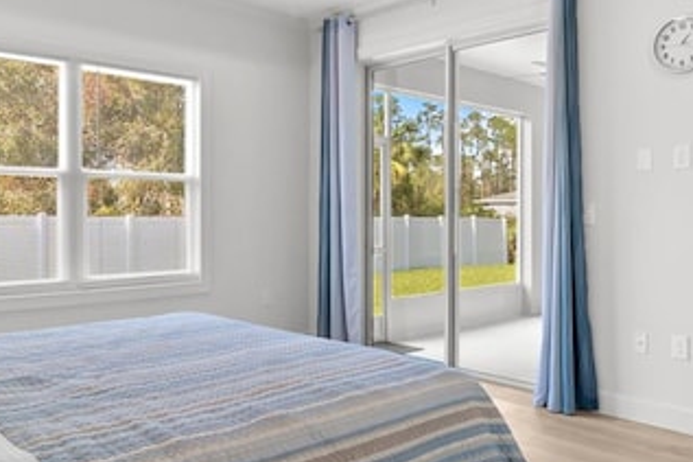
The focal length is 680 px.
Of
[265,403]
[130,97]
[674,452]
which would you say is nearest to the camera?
[265,403]

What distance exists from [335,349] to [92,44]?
113 inches

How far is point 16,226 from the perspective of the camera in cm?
403

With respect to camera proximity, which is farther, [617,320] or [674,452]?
[617,320]

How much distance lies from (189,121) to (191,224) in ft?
2.37

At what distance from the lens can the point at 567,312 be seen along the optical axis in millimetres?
3740

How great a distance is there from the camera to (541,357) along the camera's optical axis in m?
3.91

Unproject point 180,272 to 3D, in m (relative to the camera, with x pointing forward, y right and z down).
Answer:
(4.70, -1.14, 0.28)

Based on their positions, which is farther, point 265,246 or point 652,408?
point 265,246

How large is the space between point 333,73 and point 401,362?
3364 mm

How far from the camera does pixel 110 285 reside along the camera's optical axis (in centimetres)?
432

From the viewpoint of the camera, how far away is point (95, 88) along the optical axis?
14.2 feet

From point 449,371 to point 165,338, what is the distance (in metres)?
1.12

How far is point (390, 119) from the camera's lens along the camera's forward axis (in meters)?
5.18

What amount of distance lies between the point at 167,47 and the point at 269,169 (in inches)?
45.6

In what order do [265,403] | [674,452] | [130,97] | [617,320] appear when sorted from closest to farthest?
[265,403]
[674,452]
[617,320]
[130,97]

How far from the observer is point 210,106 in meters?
4.79

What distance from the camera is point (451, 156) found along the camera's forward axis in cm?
464

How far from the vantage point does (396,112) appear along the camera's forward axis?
16.9 feet

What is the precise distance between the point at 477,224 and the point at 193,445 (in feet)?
11.8

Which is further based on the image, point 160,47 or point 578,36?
point 160,47

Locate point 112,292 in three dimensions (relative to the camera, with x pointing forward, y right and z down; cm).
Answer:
(433, -147, 38)

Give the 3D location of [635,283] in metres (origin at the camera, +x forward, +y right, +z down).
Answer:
(3.64, 1.55, 0.28)
